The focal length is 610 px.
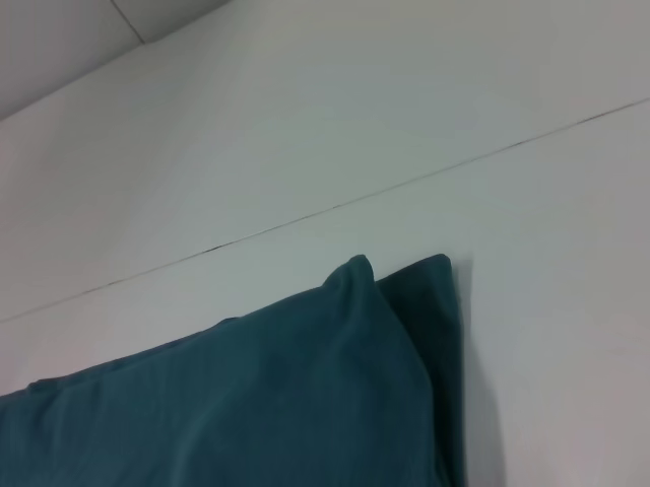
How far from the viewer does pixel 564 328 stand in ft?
0.977

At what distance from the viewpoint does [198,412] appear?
36.6cm

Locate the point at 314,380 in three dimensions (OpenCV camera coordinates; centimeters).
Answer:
(-0.9, 7.1, 32.1)

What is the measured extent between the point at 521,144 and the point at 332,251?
0.469ft

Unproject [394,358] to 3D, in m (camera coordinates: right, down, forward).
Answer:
(0.031, 0.056, 0.303)

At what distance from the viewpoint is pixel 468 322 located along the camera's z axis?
12.90 inches

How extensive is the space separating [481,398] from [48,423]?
0.329m

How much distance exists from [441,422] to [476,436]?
17 mm

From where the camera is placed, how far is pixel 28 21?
1.027 m

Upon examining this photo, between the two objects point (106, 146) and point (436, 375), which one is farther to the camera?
point (106, 146)

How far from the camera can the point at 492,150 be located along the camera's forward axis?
1.355 feet

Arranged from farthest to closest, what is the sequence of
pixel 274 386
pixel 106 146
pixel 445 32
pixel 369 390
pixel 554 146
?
pixel 106 146, pixel 445 32, pixel 554 146, pixel 274 386, pixel 369 390

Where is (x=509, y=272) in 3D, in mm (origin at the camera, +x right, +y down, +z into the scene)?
(97, 15, 337)

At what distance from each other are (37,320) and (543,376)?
471 mm

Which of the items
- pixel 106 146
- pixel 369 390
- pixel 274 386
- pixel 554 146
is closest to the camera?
pixel 369 390

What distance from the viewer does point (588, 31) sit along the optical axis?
1.463 ft

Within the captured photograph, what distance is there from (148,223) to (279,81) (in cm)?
20.9

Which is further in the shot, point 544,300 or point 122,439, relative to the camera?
point 122,439

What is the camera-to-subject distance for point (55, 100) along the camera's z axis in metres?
1.081

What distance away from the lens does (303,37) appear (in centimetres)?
71.5

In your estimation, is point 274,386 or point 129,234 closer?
point 274,386

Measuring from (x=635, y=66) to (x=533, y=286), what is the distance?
0.585ft

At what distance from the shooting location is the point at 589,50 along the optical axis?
43.2 cm
